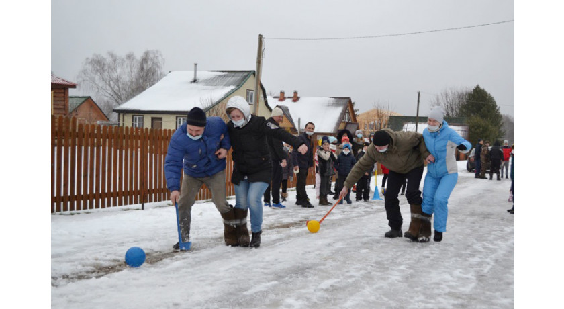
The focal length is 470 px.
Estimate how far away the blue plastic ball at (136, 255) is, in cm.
457.8
